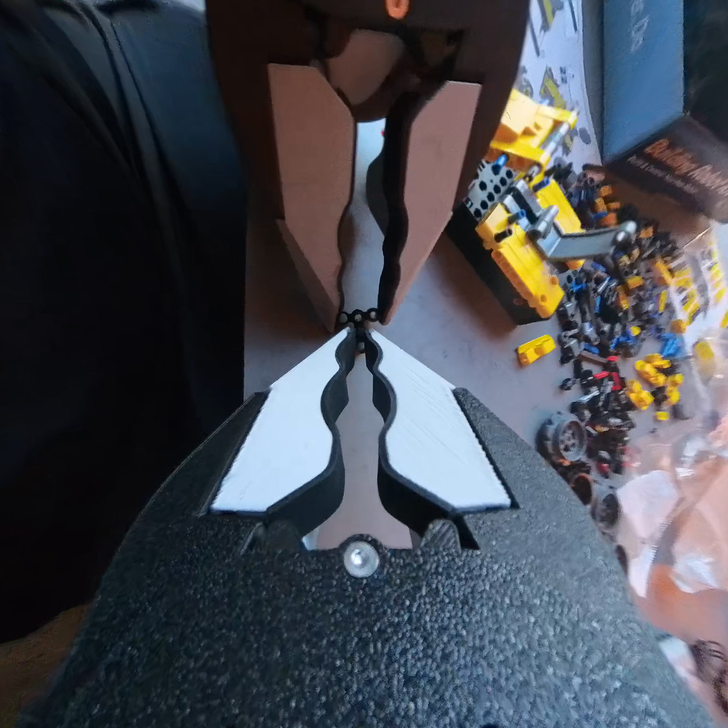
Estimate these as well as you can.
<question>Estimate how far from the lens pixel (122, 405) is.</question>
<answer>Around 161 mm</answer>
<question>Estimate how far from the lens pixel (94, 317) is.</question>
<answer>Around 135 mm</answer>
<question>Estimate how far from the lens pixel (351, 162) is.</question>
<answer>Around 104 mm</answer>
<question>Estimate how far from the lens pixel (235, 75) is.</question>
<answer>Around 82 mm</answer>
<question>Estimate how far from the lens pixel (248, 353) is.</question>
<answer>Around 148 mm</answer>
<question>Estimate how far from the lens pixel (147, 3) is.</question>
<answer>Around 231 mm</answer>
